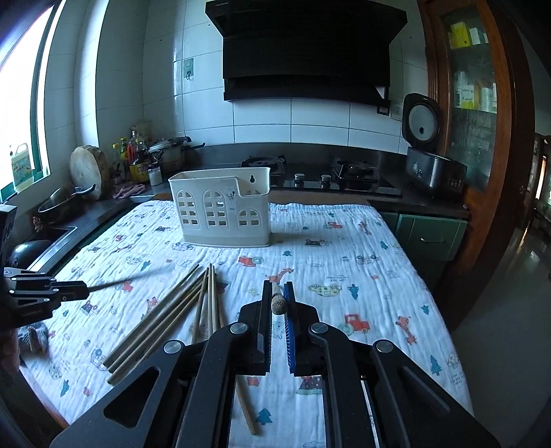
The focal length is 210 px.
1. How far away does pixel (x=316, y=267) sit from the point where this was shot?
approx. 357 millimeters
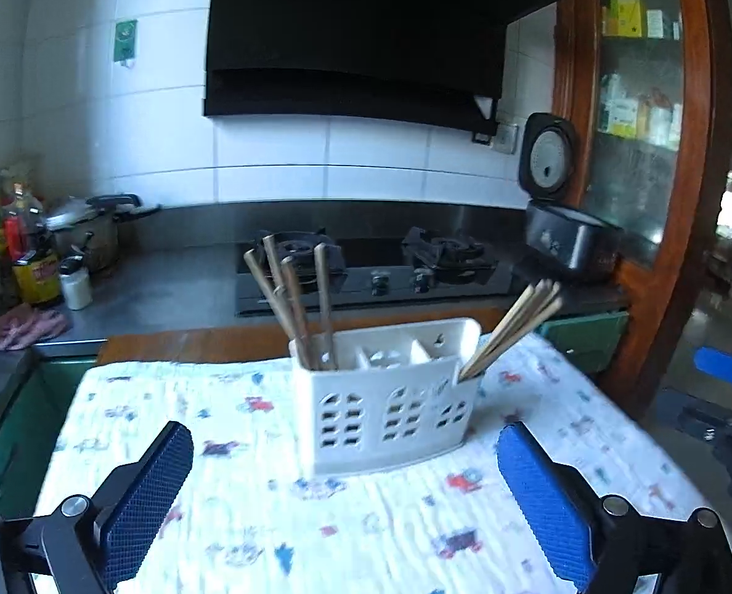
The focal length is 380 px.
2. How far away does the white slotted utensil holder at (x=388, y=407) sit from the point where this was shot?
approx. 339 millimeters
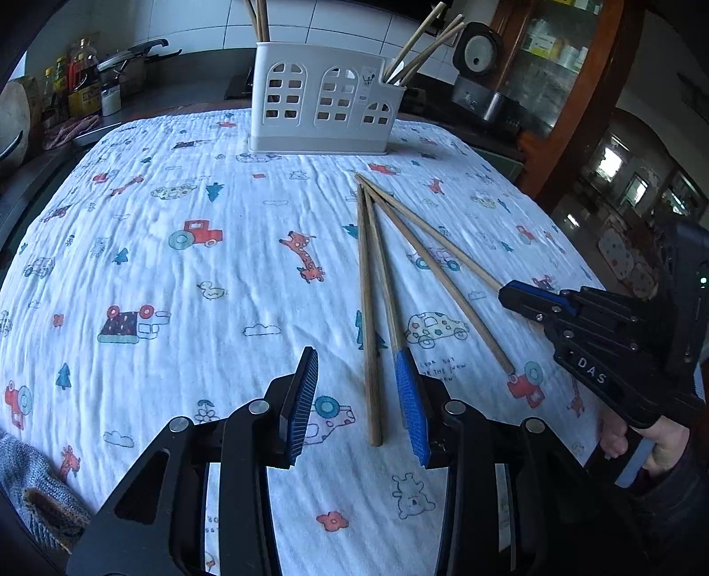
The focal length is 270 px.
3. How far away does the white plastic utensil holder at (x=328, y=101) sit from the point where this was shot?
approx. 266 millimeters
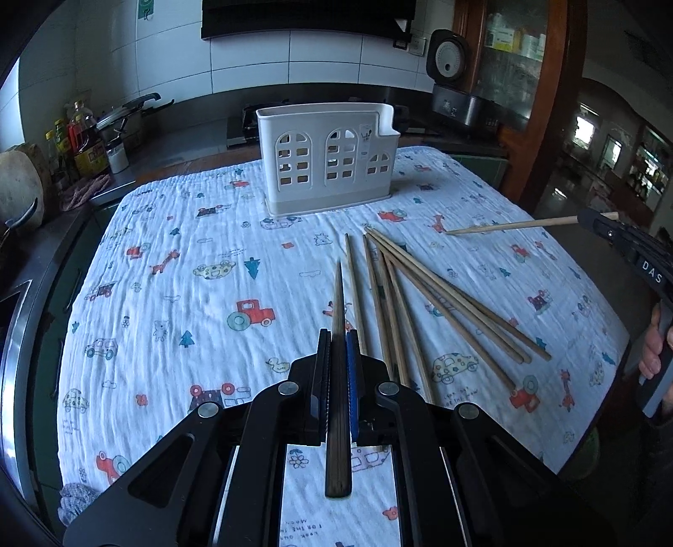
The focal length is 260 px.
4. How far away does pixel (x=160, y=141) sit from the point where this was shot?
approx. 702 millimeters
